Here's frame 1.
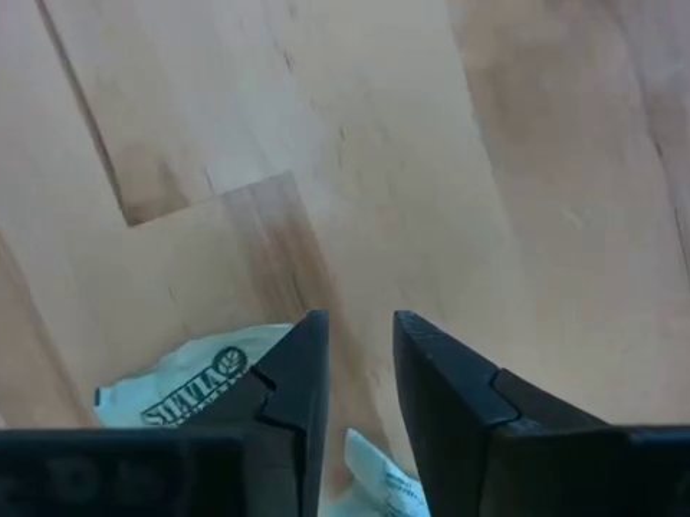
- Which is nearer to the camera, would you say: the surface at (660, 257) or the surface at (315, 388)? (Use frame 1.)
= surface at (315, 388)
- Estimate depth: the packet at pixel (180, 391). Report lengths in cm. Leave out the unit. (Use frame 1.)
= 11.6
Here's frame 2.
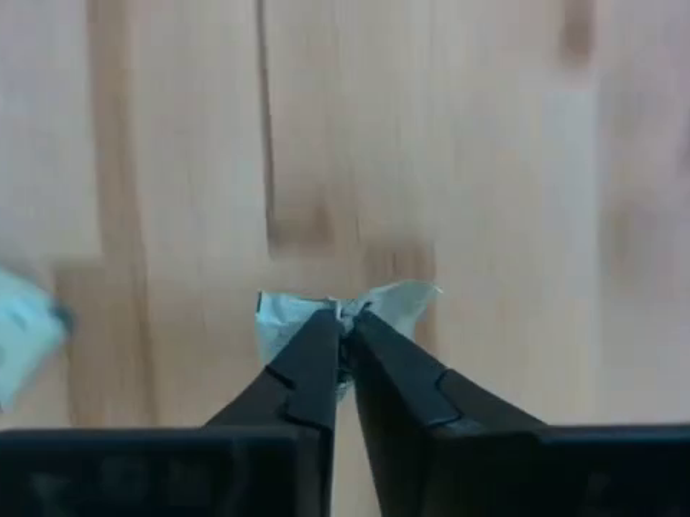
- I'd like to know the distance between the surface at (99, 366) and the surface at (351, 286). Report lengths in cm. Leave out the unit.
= 7.0
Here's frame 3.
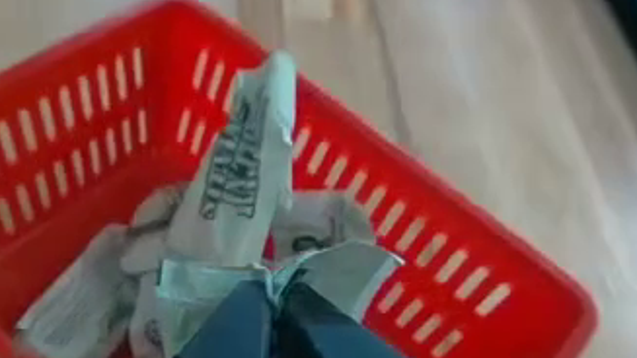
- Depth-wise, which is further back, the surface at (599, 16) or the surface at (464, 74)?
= surface at (599, 16)
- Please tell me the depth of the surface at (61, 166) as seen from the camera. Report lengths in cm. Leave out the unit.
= 18.7
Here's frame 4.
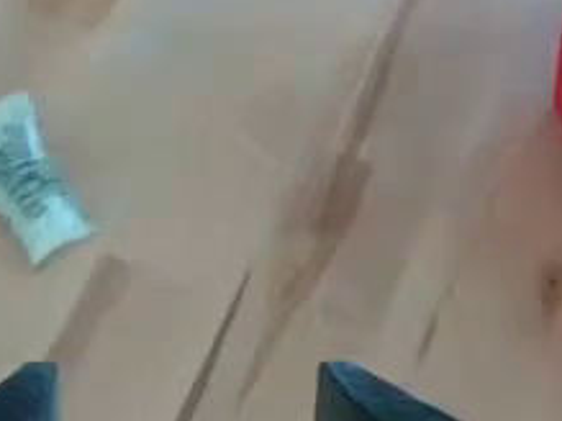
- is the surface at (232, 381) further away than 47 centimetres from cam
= No
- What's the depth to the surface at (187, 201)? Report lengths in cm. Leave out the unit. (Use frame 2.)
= 11.8
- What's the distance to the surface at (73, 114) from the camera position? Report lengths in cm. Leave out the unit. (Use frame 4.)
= 28.3
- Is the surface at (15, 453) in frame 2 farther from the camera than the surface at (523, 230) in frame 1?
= No
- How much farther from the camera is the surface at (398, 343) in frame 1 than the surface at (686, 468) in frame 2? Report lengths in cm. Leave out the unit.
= 6.1
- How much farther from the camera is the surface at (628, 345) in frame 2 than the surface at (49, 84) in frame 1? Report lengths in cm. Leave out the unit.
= 2.3
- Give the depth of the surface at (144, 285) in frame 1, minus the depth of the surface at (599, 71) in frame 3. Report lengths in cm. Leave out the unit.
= -21.9
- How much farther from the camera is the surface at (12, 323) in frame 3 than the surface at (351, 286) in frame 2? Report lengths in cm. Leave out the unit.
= 4.6
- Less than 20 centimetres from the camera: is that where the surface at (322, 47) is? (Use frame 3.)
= No
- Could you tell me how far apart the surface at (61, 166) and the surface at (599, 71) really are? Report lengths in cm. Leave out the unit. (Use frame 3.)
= 26.4
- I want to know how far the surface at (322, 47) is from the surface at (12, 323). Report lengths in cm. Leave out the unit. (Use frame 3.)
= 17.9
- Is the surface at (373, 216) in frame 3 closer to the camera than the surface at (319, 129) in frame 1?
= No
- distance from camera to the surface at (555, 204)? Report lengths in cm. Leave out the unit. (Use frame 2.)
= 12.7
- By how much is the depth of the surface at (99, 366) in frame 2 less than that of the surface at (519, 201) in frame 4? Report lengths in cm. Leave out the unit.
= 15.7
